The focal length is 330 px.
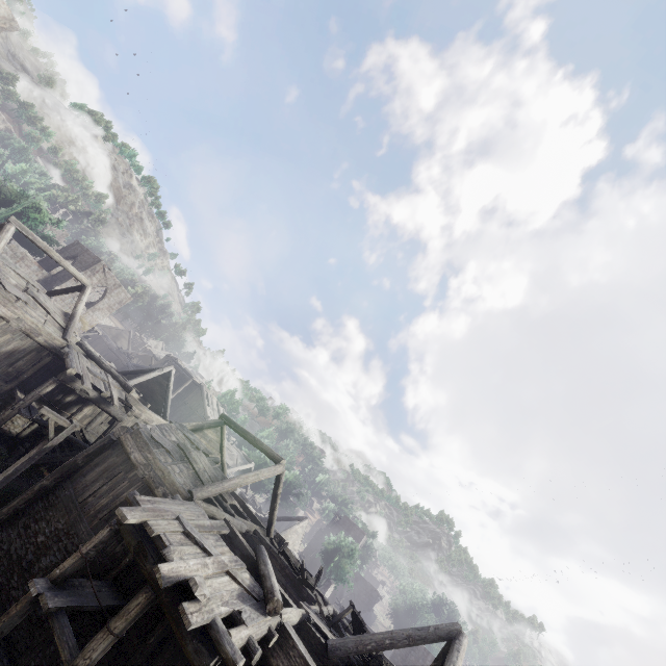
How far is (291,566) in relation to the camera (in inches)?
623

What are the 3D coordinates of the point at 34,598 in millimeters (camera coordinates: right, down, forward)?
(-7589, 6768, 8477)

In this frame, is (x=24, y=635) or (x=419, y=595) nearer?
(x=24, y=635)

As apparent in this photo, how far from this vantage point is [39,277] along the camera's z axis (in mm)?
32375

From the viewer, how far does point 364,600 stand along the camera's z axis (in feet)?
151

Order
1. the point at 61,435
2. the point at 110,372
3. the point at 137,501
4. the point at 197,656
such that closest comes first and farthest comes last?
1. the point at 197,656
2. the point at 137,501
3. the point at 61,435
4. the point at 110,372

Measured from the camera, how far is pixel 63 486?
12766 millimetres

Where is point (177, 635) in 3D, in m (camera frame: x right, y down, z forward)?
(-3.54, 6.89, 7.59)

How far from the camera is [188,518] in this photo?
10344 millimetres

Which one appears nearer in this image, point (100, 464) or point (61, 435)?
point (61, 435)

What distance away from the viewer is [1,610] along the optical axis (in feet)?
34.2

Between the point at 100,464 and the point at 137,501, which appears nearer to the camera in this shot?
the point at 137,501

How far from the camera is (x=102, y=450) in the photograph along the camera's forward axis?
44.6ft

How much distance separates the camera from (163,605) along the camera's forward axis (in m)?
7.91

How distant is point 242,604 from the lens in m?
8.59

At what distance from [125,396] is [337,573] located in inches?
1346

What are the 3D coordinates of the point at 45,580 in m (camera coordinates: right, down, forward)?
(-7.41, 6.37, 8.58)

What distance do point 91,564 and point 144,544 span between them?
401cm

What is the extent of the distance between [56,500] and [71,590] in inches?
199

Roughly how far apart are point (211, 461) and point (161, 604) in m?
6.85

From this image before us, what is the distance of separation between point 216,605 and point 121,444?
849 cm

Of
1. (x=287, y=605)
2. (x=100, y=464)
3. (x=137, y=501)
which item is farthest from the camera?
(x=100, y=464)

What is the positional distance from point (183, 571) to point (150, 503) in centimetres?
259
